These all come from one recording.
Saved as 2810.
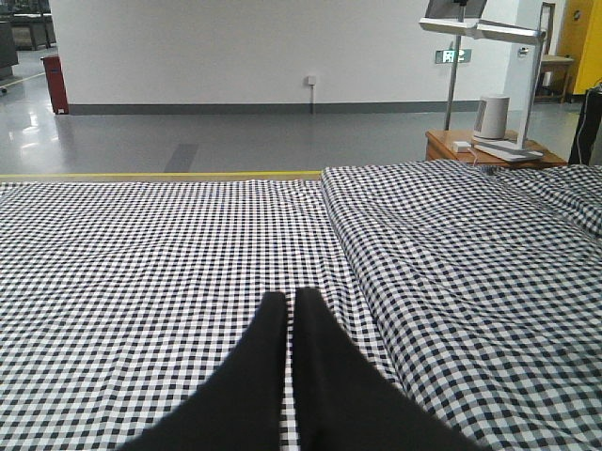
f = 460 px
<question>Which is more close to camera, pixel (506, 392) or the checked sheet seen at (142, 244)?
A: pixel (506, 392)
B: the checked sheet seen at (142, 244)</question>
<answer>A: pixel (506, 392)</answer>
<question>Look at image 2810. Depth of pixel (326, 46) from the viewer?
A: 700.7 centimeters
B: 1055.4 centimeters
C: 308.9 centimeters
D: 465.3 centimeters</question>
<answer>D: 465.3 centimeters</answer>
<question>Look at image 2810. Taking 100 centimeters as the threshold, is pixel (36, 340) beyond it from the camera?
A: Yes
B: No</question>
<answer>B: No</answer>
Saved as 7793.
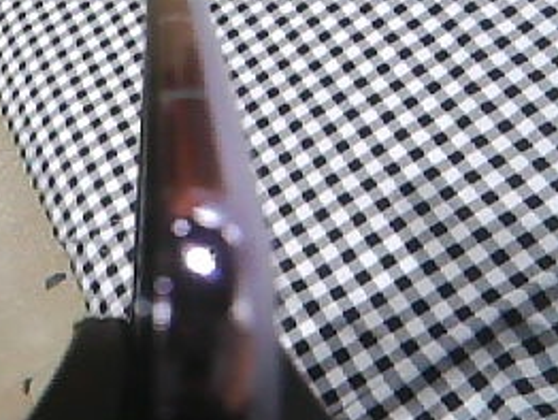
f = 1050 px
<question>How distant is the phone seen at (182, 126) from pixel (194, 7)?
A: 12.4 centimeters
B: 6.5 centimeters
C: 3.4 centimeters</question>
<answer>C: 3.4 centimeters</answer>
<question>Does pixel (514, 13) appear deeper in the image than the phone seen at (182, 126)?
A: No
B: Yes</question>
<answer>B: Yes</answer>
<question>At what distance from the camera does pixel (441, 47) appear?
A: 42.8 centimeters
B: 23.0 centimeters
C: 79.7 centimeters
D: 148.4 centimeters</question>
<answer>C: 79.7 centimeters</answer>
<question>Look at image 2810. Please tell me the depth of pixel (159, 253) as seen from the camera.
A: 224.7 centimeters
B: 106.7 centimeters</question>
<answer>B: 106.7 centimeters</answer>
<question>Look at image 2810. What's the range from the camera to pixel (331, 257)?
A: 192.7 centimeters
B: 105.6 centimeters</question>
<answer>B: 105.6 centimeters</answer>
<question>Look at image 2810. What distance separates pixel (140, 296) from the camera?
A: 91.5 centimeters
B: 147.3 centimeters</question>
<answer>A: 91.5 centimeters</answer>
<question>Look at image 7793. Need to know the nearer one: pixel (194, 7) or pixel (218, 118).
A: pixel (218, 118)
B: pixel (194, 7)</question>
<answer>A: pixel (218, 118)</answer>
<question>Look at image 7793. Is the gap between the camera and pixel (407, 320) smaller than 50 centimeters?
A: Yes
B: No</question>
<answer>B: No</answer>
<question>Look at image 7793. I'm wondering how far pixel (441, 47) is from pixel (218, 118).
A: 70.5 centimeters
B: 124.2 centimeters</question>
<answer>A: 70.5 centimeters</answer>
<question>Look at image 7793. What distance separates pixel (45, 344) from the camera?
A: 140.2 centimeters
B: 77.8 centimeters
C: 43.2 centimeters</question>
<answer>A: 140.2 centimeters</answer>
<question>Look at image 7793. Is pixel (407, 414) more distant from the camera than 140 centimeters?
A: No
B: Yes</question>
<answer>A: No</answer>
